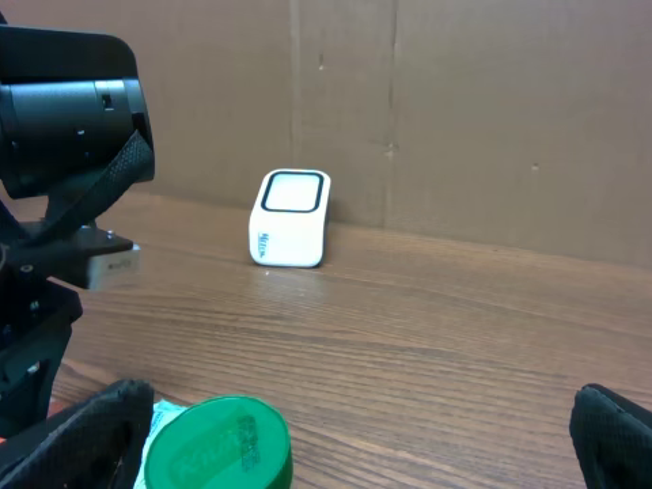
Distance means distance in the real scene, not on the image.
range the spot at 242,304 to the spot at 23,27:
331 millimetres
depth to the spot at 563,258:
563 millimetres
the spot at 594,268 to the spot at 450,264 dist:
187 millimetres
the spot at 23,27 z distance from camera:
176 millimetres
